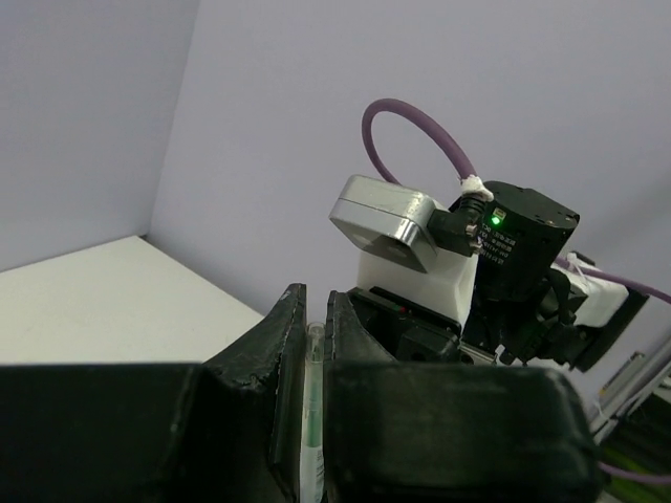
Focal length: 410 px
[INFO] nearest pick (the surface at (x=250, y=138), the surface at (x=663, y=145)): The surface at (x=663, y=145).
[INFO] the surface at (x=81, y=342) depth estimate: 62.1 centimeters.
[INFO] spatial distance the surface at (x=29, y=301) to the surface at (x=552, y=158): 84.7 centimeters.
